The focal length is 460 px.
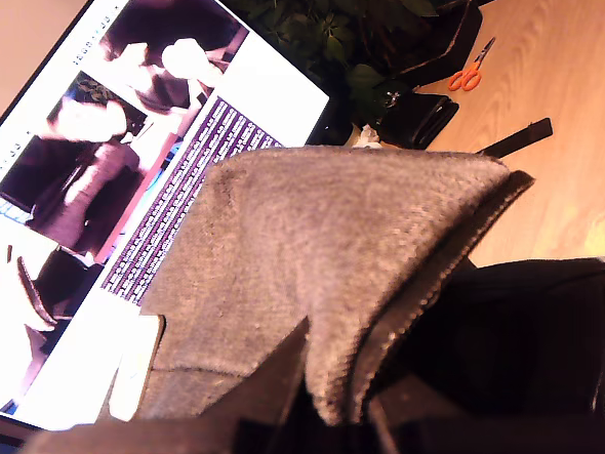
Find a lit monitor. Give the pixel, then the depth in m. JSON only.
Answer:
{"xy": [99, 181], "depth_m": 0.533}

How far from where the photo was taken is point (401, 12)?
0.69 meters

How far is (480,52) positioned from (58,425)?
73.5cm

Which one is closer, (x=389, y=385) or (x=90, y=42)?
(x=389, y=385)

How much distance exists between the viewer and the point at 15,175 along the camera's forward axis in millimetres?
495

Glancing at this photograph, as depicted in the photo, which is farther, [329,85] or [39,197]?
[329,85]

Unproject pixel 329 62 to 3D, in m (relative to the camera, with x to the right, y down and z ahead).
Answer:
(0.042, -0.254, 0.715)

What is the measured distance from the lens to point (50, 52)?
50.6 cm

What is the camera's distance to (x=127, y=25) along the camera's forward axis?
0.54 metres

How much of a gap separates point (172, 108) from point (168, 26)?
9.7 centimetres

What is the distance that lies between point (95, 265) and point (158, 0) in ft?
1.05

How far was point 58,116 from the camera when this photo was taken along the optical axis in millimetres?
512

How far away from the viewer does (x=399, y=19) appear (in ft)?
2.28

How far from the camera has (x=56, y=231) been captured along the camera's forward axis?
0.51m

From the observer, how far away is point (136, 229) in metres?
0.55

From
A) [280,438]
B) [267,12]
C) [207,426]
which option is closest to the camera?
[207,426]

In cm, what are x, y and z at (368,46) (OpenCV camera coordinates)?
(10.4, -28.3, 72.8)

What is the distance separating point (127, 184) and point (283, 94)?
0.24m
